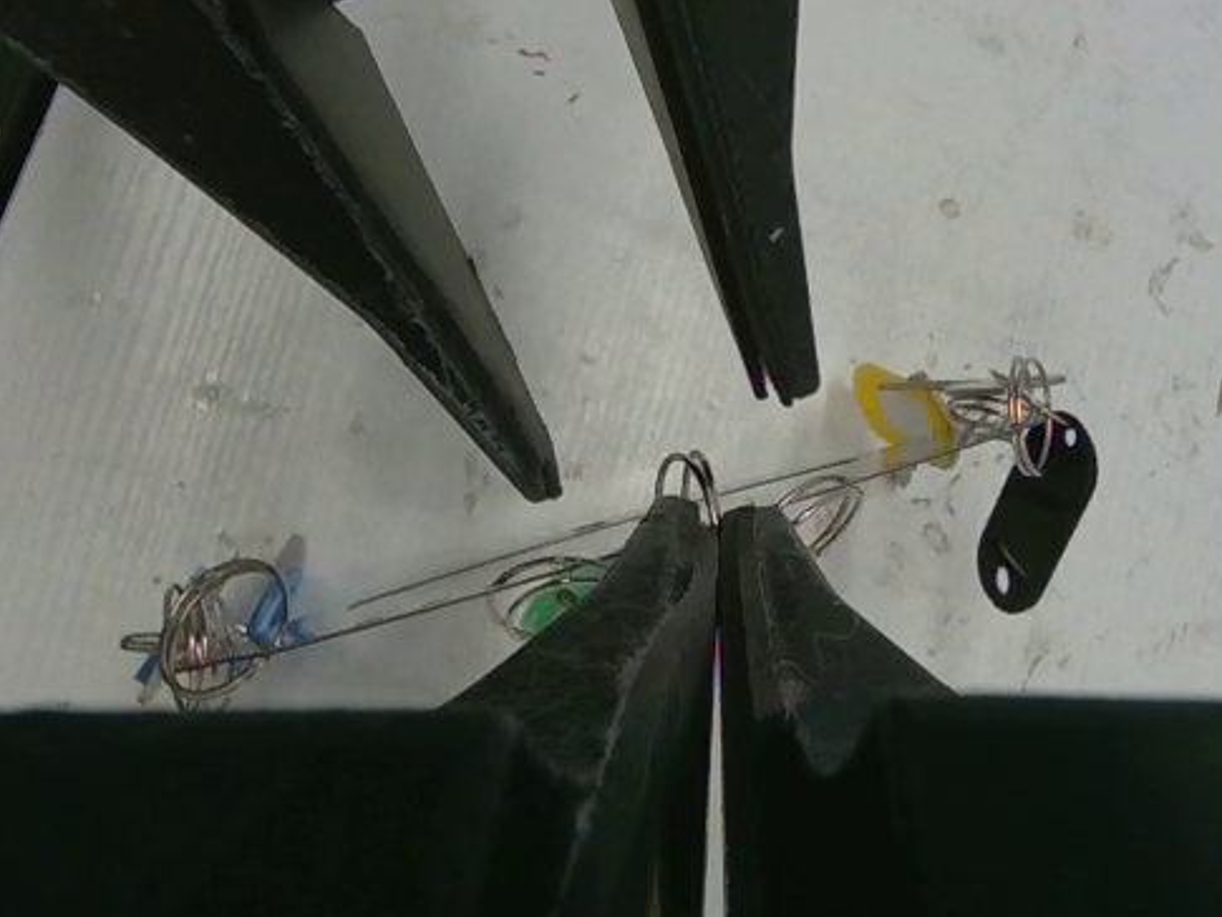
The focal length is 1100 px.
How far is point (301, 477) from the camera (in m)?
0.275
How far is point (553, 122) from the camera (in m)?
0.305
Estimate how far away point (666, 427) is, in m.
0.302
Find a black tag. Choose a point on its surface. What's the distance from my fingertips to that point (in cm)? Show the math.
Where the fingertips would meet: pixel (715, 533), depth ≈ 14.9 cm
Black tag: pixel (1039, 507), depth ≈ 32.6 cm
Ahead = object depth - fingertip depth = 32.6 - 14.9 = 17.7 cm
Right of the fingertips ≈ 9.3 cm
Down from the fingertips ≈ 1.4 cm
Distance = √(ahead² + right² + down²) = √(17.7² + 9.3² + 1.4²) = 20.0 cm
